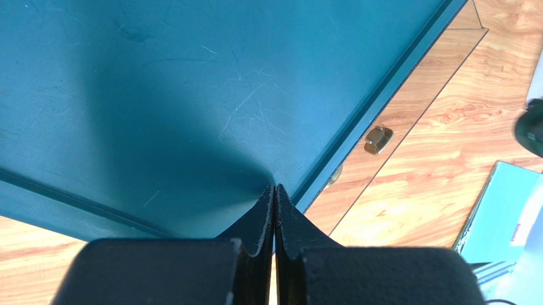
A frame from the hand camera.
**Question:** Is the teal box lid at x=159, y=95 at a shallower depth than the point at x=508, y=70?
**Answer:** Yes.

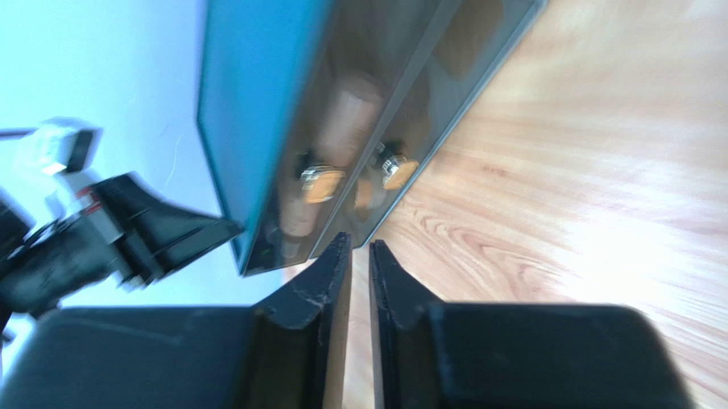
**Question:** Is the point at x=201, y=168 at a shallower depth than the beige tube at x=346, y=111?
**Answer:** No.

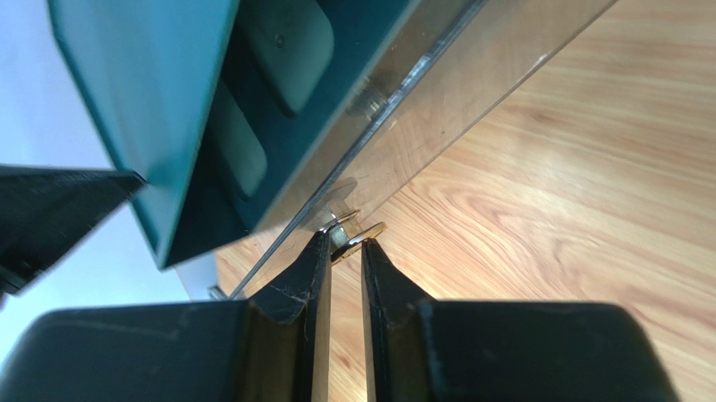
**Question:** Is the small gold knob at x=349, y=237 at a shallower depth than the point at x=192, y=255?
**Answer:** Yes.

